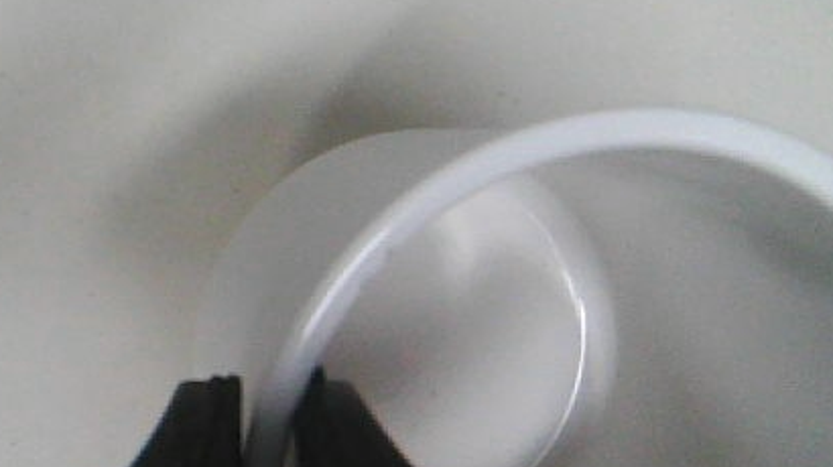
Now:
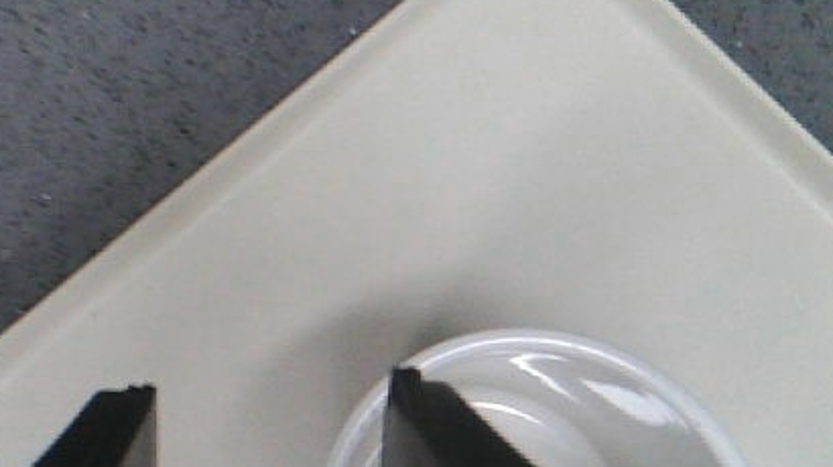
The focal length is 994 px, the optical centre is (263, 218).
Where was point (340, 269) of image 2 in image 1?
[273, 9]
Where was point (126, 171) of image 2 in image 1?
out of view
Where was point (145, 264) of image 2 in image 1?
out of view
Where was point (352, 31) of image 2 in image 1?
out of view
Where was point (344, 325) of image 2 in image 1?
[276, 91]
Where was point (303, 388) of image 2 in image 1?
[216, 179]
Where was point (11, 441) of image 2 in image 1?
out of view
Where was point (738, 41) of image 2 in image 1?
out of view
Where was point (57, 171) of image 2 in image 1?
out of view
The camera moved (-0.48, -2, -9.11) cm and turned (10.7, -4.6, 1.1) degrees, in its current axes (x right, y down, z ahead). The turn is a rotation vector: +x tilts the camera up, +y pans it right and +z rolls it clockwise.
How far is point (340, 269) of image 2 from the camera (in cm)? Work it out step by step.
Match in image 1: (273, 9)
Lens distortion: small
Without the rotation = (273, 9) rotated by (-10.7, 4.6, -1.1) degrees = (350, 196)
Disparity in y = 196 − 269 = -73 px
Pixels from centre = 196 − 218 = -22 px
Depth = (focal length × move down − pixels from centre × move ahead) / disparity = (994 × (-2) − (-22) × (-9.11)) / (-73) = (-1988 − 200.42) / (-73) = -2188.42 / (-73) = 30.0 cm
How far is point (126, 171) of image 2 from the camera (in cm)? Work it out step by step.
Match in image 1: out of view, so can't triangulate
Depth by eye ≈ 31.9 cm
